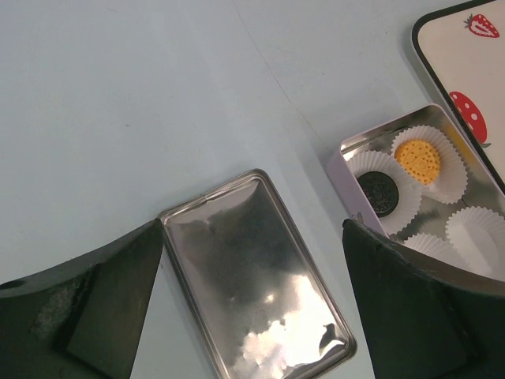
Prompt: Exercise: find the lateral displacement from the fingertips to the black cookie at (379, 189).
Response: right 12.5 cm

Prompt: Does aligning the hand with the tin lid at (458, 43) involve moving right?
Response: yes

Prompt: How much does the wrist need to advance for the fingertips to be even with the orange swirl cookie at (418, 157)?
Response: 14.0 cm

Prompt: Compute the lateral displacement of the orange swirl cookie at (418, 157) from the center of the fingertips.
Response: right 16.6 cm

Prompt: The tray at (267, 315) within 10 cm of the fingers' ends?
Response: no

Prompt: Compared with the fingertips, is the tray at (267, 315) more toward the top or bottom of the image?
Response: bottom

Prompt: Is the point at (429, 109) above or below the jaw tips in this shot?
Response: above

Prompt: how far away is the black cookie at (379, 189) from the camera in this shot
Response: 30.3 cm

